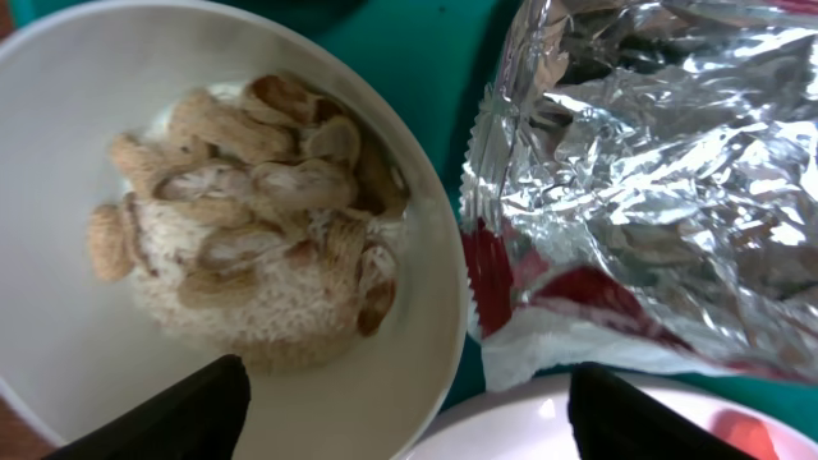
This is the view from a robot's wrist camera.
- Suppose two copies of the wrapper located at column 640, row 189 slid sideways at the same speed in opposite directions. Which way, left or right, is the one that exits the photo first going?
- Right.
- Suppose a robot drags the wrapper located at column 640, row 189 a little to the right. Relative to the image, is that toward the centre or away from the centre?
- Away from the centre.
